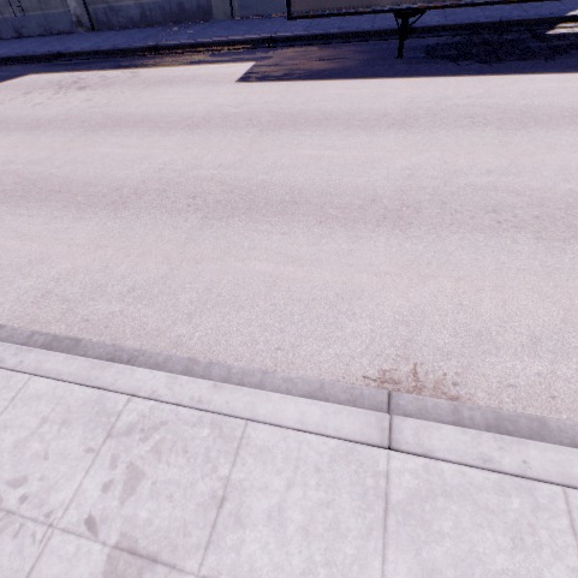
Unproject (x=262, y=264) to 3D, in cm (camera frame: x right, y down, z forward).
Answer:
(-41, -34, 559)

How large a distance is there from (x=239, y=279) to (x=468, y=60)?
10.8 meters

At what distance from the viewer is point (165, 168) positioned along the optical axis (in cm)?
814

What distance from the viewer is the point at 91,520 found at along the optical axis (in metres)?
2.88

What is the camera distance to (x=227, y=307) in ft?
16.3

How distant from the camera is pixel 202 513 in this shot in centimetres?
291

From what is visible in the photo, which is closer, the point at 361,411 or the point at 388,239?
the point at 361,411

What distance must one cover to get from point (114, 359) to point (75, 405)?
75 centimetres

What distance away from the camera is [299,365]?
4.25m

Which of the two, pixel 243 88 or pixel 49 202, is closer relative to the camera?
pixel 49 202

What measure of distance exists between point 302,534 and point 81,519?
178 centimetres

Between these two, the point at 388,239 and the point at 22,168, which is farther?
the point at 22,168

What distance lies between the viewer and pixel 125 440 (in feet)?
11.1

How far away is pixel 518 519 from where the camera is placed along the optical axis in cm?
287

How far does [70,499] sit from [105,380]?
1.18 m

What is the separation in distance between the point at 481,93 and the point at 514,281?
6.89 meters

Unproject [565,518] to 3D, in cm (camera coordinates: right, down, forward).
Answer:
(196, 165, 288)

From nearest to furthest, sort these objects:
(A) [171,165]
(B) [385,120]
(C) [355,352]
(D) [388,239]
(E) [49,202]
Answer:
(C) [355,352], (D) [388,239], (E) [49,202], (A) [171,165], (B) [385,120]

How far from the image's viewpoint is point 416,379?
4083 millimetres

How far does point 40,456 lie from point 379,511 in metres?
3.00

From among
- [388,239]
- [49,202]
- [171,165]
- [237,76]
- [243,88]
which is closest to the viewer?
[388,239]

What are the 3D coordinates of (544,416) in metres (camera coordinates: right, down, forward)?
(2.31, 1.17, 3.69)

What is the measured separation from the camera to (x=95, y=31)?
20.3 m
